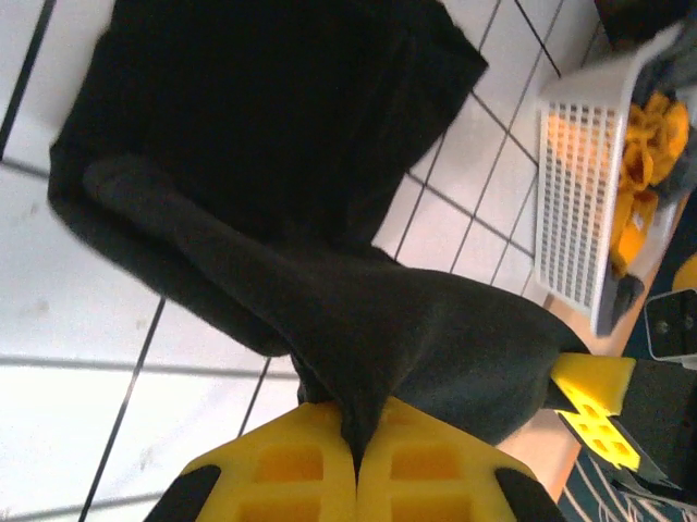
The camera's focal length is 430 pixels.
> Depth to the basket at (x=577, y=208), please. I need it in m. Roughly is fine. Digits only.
0.50
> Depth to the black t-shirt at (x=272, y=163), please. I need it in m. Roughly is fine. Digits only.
0.28
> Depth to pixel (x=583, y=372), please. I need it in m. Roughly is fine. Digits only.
0.23
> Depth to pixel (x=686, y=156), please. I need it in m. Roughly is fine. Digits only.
0.58
